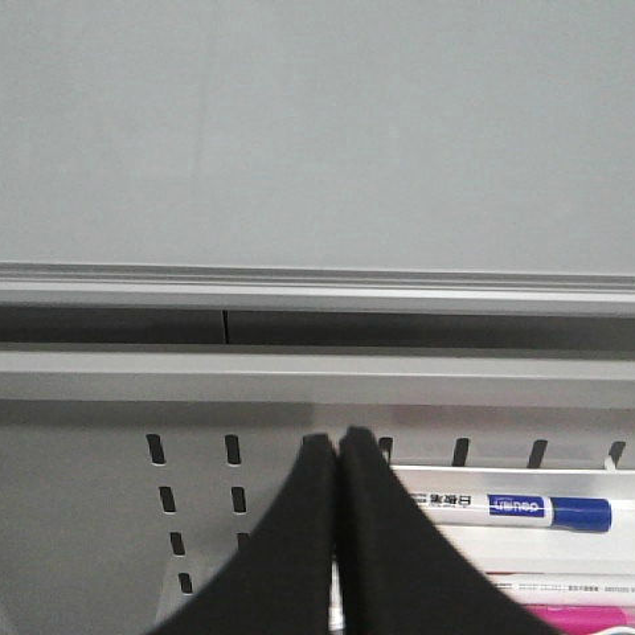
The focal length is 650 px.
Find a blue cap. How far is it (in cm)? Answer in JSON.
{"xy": [584, 515], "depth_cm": 34.9}
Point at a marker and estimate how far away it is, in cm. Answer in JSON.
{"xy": [446, 508], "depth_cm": 33.3}
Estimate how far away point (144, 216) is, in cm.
26.2
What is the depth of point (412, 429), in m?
0.343
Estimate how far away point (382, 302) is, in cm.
27.0
